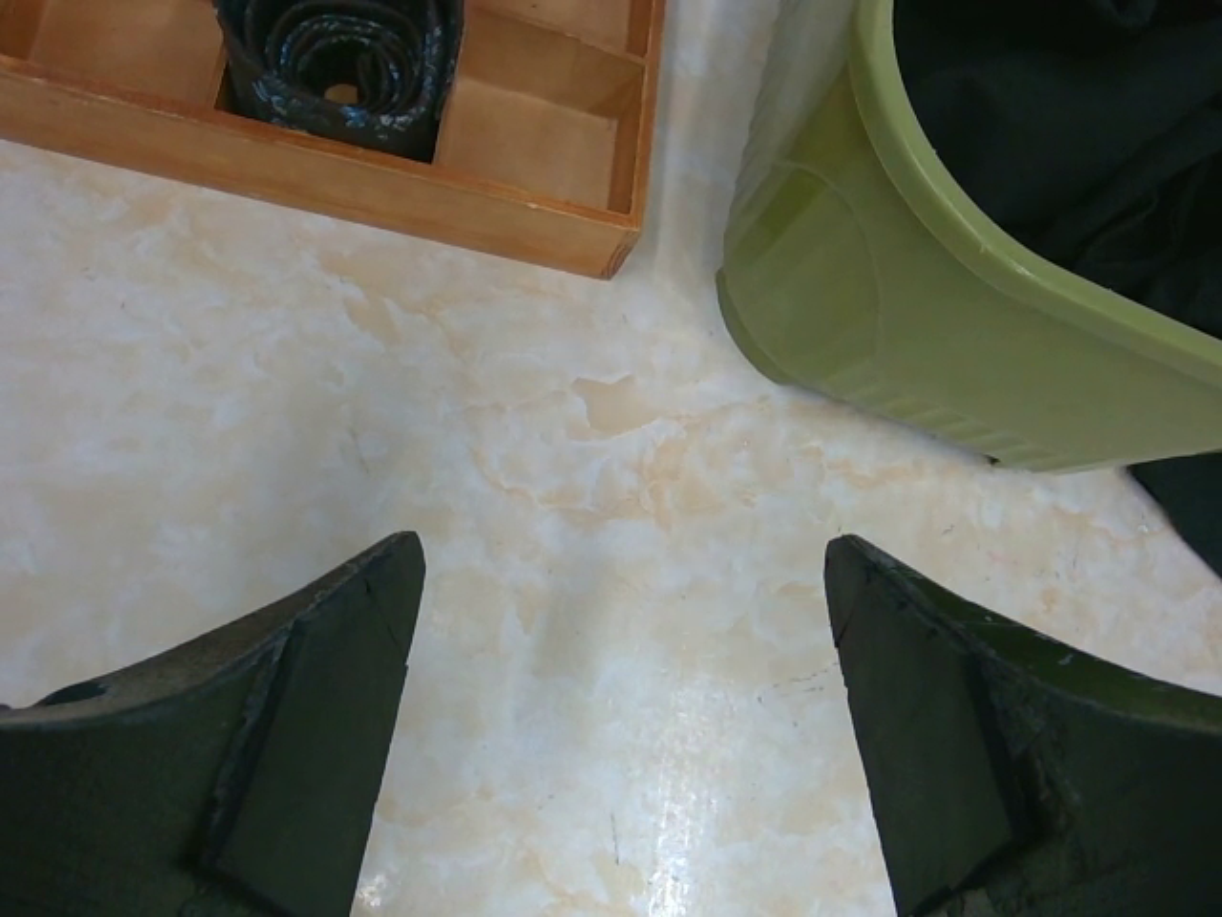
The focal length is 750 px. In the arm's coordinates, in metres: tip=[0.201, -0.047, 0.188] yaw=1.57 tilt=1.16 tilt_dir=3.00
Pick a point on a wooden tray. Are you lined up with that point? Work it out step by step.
Wooden tray: pixel (548, 151)
Going straight down, the gripper lands at: (505, 612)
Gap right in the picture ≈ 0.010 m
Gap up in the picture ≈ 0.221 m
Picture right, in the arm's axes = (cos(yaw), sin(yaw)) = (cos(1.57), sin(1.57)) = (0.001, 1.000)
Picture up, in the arm's axes = (-sin(yaw), cos(yaw)) = (-1.000, 0.001)
Move = gap right × picture right + gap up × picture up = 0.010 × (0.001, 1.000) + 0.221 × (-1.000, 0.001) = (-0.221, 0.010) m
Goal = tip + move = (0.201, -0.047) + (-0.221, 0.010) = (-0.020, -0.037) m
Distance to move = √((-0.221)² + 0.010²) = 0.221 m
Lined up (within 0.02 m)? 0.221 ≥ 0.02, so no
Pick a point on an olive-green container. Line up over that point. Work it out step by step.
Olive-green container: pixel (871, 287)
Going straight down, the gripper lands at: (505, 612)
Gap right in the picture ≈ 0.111 m
Gap up in the picture ≈ 0.109 m
Picture right, in the arm's axes = (cos(yaw), sin(yaw)) = (cos(1.57), sin(1.57)) = (0.001, 1.000)
Picture up, in the arm's axes = (-sin(yaw), cos(yaw)) = (-1.000, 0.001)
Move = gap right × picture right + gap up × picture up = 0.111 × (0.001, 1.000) + 0.109 × (-1.000, 0.001) = (-0.109, 0.111) m
Goal = tip + move = (0.201, -0.047) + (-0.109, 0.111) = (0.092, 0.064) m
Distance to move = √((-0.109)² + 0.111²) = 0.156 m
Lined up before the move (within 0.02 m)? 0.156 ≥ 0.02, so no
